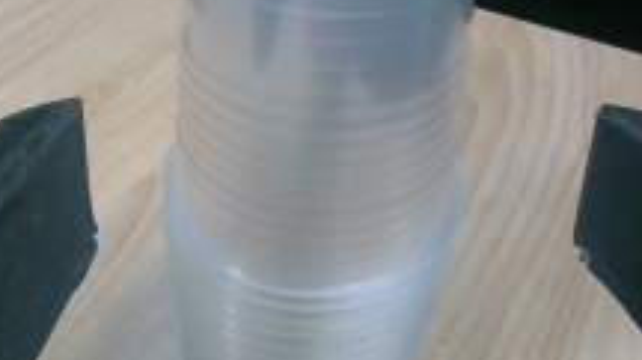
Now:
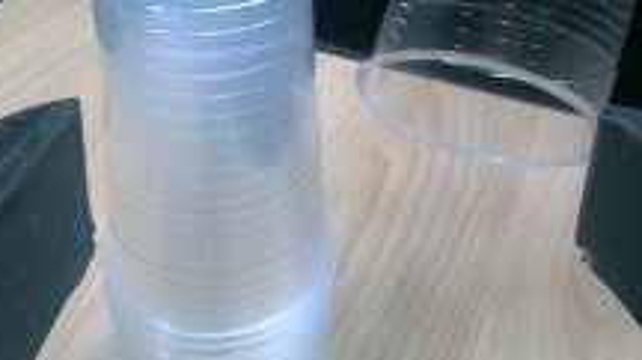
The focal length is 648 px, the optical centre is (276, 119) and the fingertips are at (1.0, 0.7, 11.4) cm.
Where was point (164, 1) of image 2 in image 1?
out of view
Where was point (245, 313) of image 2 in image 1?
[338, 271]
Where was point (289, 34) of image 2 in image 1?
out of view
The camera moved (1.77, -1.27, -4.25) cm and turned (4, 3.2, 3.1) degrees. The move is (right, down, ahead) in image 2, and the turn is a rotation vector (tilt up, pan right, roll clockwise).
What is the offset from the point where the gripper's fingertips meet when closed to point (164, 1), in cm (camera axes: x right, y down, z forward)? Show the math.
Same point in image 1: out of view, so can't triangulate
Depth ~ 12.9 cm
Right of the camera = (x - centre x) * depth / focal length = (164 - 276) * 12.9 / 648 = -2.2 cm
Down from the camera = (y - centre y) * depth / focal length = (1 - 119) * 12.9 / 648 = -2.3 cm
From the fingertips = (right, down, depth) - fingertips = (-2.2, -2.3, 12.9) - (1.0, 0.7, 11.4) = (-3.2, -3.0, 1.5) cm
Between the fingers? no
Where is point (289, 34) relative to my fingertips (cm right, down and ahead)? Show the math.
Same point in image 1: out of view, so can't triangulate
Depth ~ 14.4 cm
Right of the camera = (x - centre x) * depth / focal length = (289 - 276) * 14.4 / 648 = 0.3 cm
Down from the camera = (y - centre y) * depth / focal length = (34 - 119) * 14.4 / 648 = -1.9 cm
From the fingertips = (right, down, depth) - fingertips = (0.3, -1.9, 14.4) - (1.0, 0.7, 11.4) = (-0.7, -2.6, 3.0) cm
Between the fingers? no
